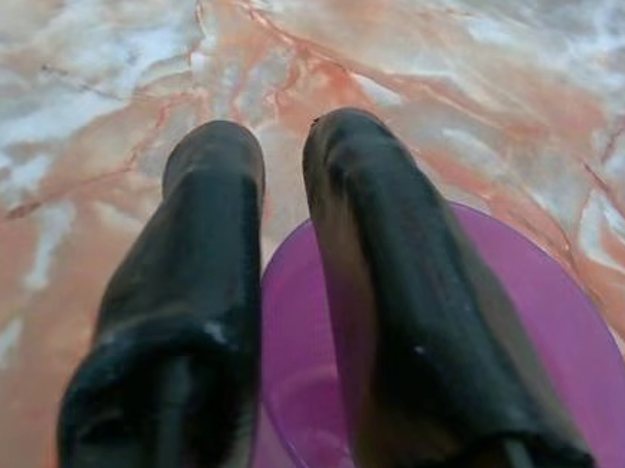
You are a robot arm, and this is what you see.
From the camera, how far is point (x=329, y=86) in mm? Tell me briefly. It's about 286 mm away.
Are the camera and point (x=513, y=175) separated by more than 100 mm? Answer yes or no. Yes.
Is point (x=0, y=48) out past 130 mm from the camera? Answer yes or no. Yes.
